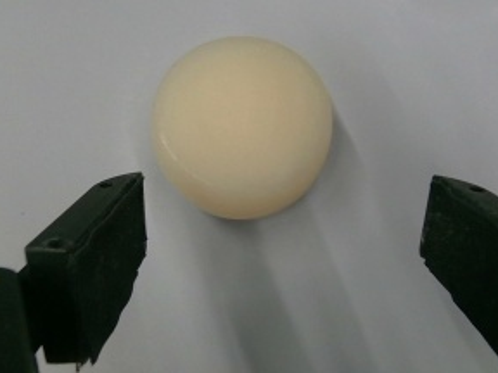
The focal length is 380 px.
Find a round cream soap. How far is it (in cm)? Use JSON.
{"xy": [242, 116], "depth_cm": 13.0}
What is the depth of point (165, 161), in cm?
13.2
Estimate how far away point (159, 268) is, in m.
0.148
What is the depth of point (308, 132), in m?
0.131
